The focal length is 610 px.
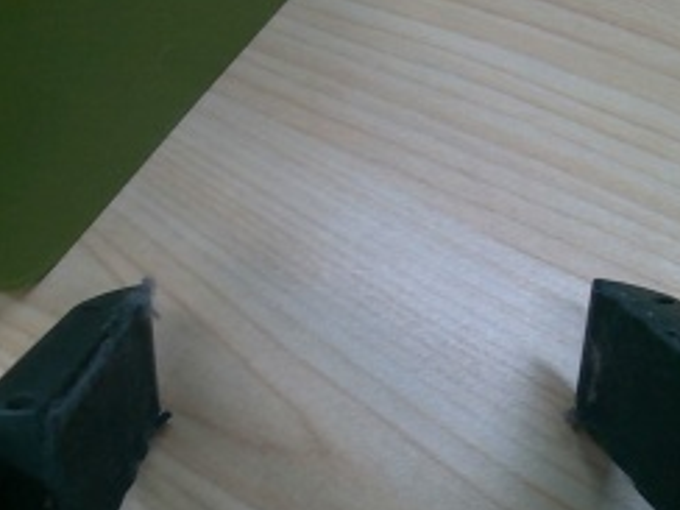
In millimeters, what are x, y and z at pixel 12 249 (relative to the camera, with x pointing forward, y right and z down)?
(106, -59, -1)

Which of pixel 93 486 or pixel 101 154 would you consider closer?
pixel 93 486

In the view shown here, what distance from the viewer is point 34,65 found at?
0.097m

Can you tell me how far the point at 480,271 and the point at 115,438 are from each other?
0.246ft

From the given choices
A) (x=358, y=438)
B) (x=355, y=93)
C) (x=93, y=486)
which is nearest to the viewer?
(x=93, y=486)

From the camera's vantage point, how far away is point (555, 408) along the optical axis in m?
0.106

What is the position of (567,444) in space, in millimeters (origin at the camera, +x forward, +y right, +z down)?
(102, 38, 32)

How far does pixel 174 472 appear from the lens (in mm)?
97

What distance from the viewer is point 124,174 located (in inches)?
4.96

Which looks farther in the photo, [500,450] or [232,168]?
[232,168]

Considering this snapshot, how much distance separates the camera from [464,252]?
122mm

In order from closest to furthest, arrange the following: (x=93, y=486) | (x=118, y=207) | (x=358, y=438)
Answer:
(x=93, y=486) → (x=358, y=438) → (x=118, y=207)

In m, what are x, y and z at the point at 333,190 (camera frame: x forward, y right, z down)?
(0.129, -0.002, -0.013)

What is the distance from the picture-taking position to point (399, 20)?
0.524 ft

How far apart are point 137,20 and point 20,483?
88 mm

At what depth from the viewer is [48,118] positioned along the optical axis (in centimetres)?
10.3

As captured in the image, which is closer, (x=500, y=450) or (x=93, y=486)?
(x=93, y=486)

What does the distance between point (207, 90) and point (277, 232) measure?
4.4cm

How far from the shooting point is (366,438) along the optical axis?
0.332 feet

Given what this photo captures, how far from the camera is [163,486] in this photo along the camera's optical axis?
0.096 m

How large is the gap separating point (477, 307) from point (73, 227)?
80mm
